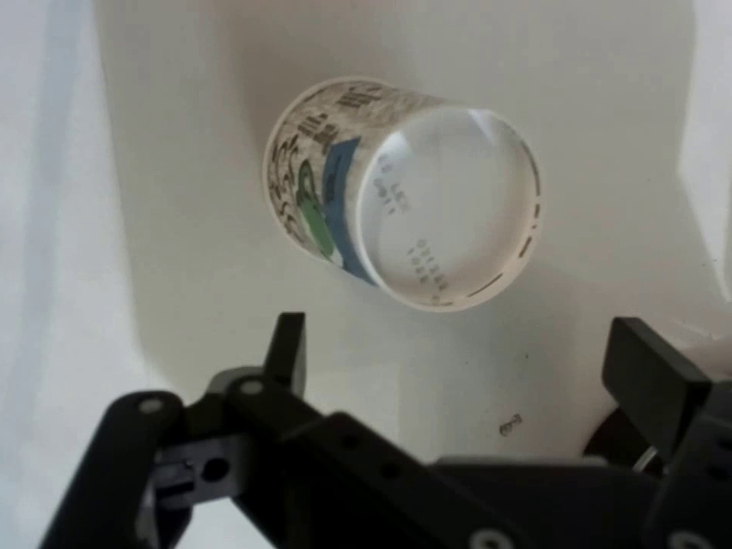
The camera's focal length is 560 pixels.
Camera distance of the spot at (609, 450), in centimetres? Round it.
34
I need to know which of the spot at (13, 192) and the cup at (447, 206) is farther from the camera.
spot at (13, 192)
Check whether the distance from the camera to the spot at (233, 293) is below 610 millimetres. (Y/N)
Y
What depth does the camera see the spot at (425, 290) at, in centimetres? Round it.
16
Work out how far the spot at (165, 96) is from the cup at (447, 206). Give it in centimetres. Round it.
15
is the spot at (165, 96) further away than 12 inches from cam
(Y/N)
N
